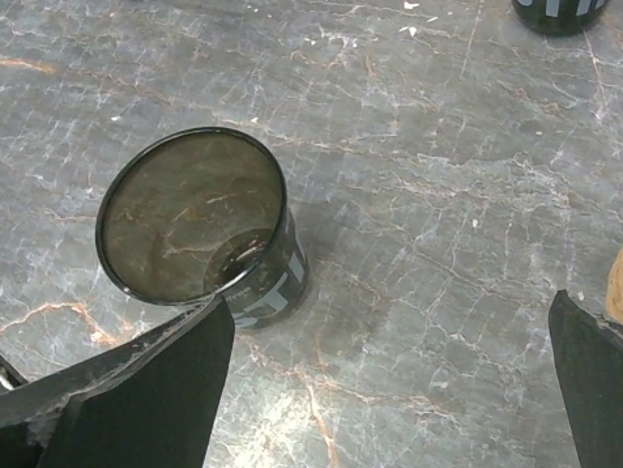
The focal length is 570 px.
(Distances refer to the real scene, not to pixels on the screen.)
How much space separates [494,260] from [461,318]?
39 mm

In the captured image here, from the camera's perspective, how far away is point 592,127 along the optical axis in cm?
33.1

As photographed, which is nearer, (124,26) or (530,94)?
(530,94)

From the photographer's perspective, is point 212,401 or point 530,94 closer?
point 212,401

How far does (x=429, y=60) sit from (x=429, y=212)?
0.118 meters

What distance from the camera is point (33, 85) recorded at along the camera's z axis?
467 mm

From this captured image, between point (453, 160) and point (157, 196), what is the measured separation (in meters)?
0.175

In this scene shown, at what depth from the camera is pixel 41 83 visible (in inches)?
18.33

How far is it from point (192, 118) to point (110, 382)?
34.0 cm

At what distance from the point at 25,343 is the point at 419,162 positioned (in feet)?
0.870

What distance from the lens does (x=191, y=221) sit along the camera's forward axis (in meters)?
0.314

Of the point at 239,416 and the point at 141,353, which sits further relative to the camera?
the point at 239,416

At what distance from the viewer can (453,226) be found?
32.7cm

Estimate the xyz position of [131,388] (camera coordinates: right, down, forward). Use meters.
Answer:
(-0.029, 0.026, 0.098)

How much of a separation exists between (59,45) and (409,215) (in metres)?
0.323

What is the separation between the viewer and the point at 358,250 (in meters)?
0.337

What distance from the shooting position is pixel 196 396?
0.127m

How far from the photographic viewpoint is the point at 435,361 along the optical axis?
297mm

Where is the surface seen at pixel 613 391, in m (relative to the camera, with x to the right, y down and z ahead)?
(0.057, 0.030, 0.098)

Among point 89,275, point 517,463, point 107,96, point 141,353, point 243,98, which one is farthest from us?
point 107,96

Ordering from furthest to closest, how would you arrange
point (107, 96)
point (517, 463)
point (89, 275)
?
1. point (107, 96)
2. point (89, 275)
3. point (517, 463)

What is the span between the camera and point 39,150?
0.435 meters

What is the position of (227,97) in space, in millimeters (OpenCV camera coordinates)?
(-57, -96, 413)
